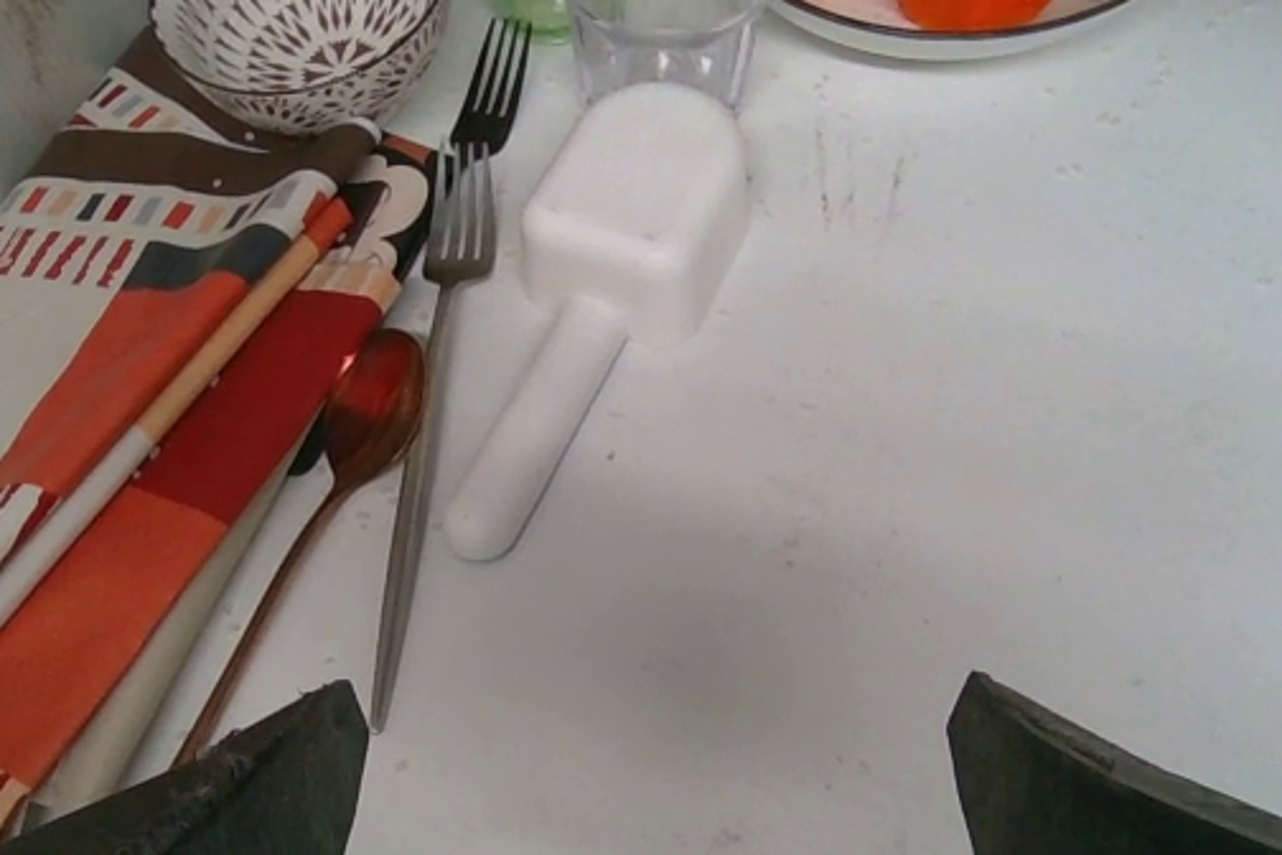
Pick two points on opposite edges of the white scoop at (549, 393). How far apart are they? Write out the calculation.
True size ≈ 18.3 cm
Endpoints: (467, 558), (700, 92)
Apparent size = √((700 − 467)² + (558 − 92)²) = 521 px
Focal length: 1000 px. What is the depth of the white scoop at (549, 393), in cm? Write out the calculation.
Depth = focal length × true size / apparent size = 1000 × 18.3 / 521 = 35.1 cm
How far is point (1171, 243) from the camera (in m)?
0.356
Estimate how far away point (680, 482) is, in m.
0.331
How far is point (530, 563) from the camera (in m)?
0.323
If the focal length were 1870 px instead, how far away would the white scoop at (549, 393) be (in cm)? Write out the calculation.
Depth = focal length × true size / apparent size = 1870 × 18.3 / 521 = 65.7 cm
